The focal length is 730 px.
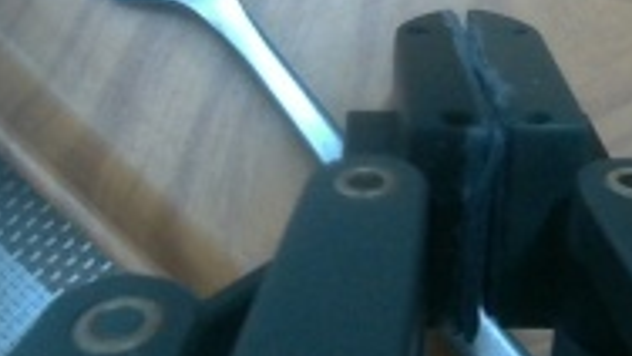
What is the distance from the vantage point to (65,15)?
0.357ft

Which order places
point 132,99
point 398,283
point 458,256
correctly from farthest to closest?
point 132,99
point 458,256
point 398,283

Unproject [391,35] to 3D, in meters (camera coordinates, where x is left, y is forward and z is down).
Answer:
(-0.012, 0.110, -0.022)

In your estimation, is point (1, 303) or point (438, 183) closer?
point (438, 183)

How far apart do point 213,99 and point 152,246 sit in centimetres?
2.3

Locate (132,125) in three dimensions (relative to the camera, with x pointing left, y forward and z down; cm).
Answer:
(2.6, 10.7, -0.8)

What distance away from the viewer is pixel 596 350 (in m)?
0.076

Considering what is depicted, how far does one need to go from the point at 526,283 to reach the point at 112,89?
0.064 metres

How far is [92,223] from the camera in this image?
0.110 meters

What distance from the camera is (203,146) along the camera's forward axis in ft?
0.354

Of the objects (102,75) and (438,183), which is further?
(102,75)

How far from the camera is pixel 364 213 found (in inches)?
2.90

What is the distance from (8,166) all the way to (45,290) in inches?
0.73

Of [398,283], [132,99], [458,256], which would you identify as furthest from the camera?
[132,99]

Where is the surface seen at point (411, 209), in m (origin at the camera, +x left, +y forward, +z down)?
(-0.010, 0.073, 0.003)

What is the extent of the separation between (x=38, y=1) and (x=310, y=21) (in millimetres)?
39

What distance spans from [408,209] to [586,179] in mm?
20

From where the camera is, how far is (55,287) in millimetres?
110

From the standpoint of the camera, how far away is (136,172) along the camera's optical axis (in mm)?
107

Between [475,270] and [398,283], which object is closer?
[398,283]

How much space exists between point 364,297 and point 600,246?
24 millimetres

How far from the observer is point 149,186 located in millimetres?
107

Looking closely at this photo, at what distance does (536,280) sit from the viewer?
84 mm
